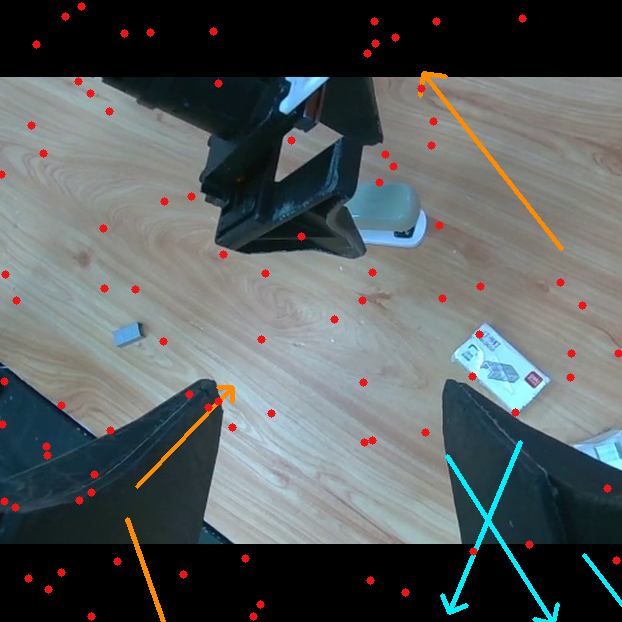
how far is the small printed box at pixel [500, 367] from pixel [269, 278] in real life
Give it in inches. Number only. 7.1
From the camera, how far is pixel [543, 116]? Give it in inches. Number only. 14.4
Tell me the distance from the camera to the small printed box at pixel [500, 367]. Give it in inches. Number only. 12.6
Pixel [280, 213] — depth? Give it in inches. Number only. 8.8
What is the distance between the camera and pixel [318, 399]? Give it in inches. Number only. 14.6
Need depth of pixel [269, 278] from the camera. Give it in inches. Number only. 15.9
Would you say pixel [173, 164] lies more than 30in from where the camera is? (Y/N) N
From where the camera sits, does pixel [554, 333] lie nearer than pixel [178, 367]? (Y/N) Y
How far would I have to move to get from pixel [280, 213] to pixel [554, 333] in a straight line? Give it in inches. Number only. 8.3
